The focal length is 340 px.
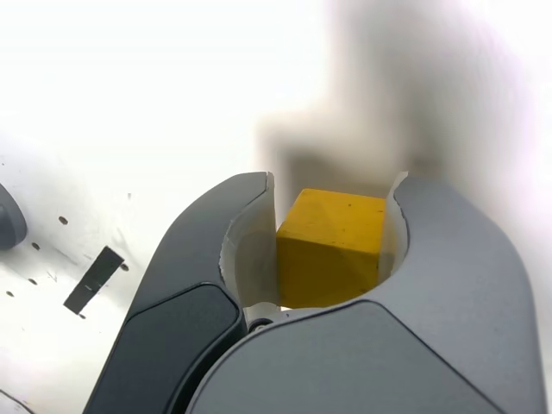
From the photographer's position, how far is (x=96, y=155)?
233 millimetres

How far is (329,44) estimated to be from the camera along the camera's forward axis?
0.499ft

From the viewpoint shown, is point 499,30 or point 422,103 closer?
point 499,30

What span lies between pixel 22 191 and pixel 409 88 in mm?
303

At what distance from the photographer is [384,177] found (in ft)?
0.591

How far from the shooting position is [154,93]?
0.192m

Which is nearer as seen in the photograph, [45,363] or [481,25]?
[481,25]

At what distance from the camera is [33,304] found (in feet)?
1.311

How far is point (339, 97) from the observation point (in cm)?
16.4

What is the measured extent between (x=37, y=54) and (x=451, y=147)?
23.9 cm

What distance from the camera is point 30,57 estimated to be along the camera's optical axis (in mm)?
202

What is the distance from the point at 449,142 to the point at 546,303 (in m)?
0.119

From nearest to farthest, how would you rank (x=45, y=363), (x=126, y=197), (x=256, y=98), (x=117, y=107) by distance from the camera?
(x=256, y=98) < (x=117, y=107) < (x=126, y=197) < (x=45, y=363)

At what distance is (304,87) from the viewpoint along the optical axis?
0.166 metres

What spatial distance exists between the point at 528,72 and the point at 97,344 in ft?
1.565

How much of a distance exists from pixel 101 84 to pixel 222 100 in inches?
3.08

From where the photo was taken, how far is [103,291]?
1.092 feet

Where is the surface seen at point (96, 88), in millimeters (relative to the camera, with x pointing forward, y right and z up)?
(202, -107, 72)

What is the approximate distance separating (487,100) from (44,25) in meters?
0.233

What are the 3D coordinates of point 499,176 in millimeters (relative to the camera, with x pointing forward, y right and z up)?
(163, 110, 15)

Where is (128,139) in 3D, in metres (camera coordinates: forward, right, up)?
(0.216, -0.093, 0.044)

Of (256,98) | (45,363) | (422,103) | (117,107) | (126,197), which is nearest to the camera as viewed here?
(422,103)

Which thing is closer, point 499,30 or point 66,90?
point 499,30
